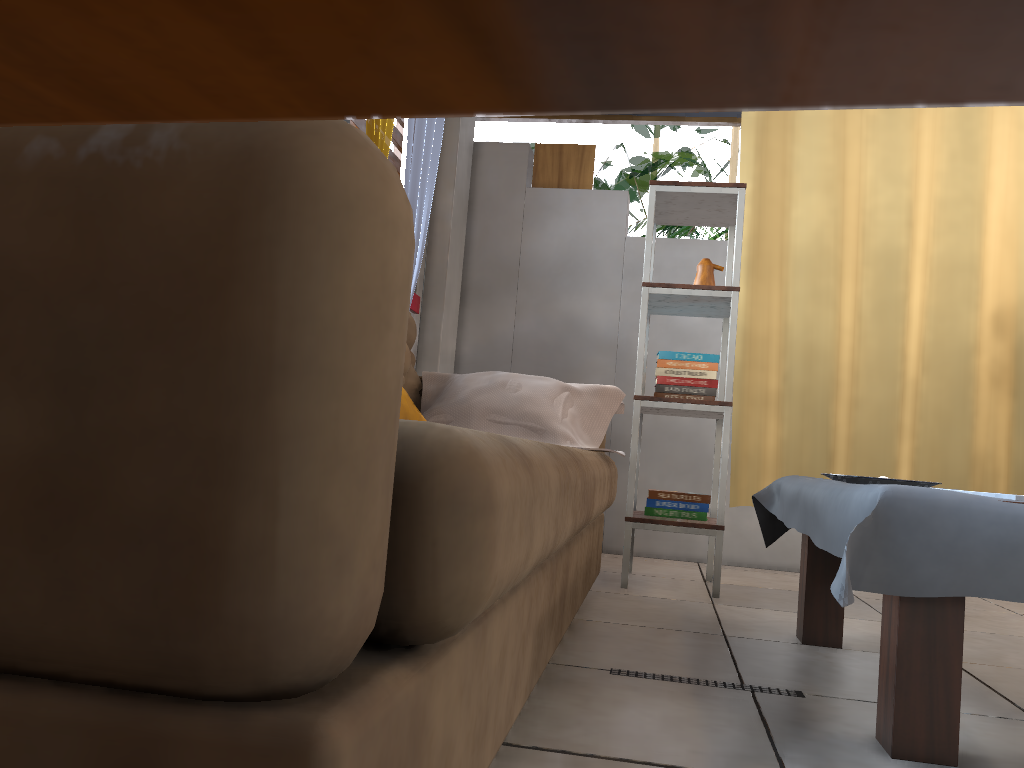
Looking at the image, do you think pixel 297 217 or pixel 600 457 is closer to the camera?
pixel 297 217

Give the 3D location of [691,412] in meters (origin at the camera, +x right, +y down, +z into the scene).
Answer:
(0.580, 0.092, 2.951)

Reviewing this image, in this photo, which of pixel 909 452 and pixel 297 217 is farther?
pixel 909 452

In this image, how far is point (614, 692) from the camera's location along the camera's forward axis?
5.086 ft

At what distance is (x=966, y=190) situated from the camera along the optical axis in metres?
3.399

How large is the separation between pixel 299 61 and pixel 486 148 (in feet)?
13.449

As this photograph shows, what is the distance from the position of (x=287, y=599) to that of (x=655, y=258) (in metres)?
3.527

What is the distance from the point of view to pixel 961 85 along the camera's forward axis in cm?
7.5

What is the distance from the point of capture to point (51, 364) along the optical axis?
20.35 inches

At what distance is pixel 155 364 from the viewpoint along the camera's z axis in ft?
1.662

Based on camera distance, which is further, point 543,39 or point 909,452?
point 909,452

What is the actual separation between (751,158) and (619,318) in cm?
83.9

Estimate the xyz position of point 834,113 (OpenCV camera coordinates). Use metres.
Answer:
(1.228, -1.030, 3.478)

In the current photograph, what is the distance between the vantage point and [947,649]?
4.280 ft

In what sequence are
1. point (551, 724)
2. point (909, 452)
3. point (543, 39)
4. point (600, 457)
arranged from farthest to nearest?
point (909, 452) > point (600, 457) > point (551, 724) > point (543, 39)

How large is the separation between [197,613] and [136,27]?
1.519 ft

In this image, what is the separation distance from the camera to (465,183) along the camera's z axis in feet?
12.989

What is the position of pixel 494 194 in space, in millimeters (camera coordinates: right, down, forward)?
(-77, -835, 4027)

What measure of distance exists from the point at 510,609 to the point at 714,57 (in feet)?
3.327

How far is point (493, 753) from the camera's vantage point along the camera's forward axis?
99.7 cm

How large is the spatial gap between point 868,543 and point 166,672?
3.388ft

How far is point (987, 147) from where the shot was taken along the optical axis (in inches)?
132.81

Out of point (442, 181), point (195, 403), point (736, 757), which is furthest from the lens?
point (442, 181)
